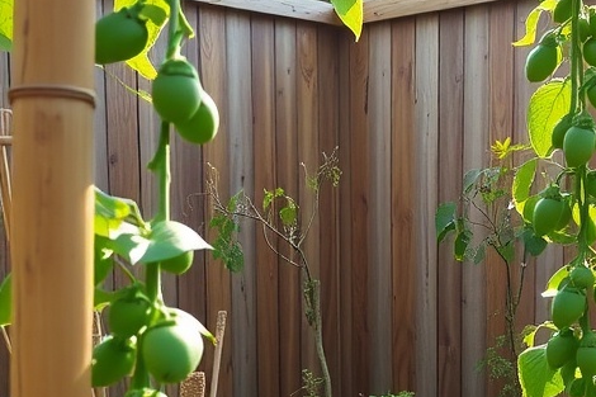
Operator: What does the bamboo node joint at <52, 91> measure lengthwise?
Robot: At full length, the bamboo node joint at <52, 91> measures close to 6.5 cm.
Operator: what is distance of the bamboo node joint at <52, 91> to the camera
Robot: The photo places the bamboo node joint at <52, 91> at a depth of 117.1 cm.
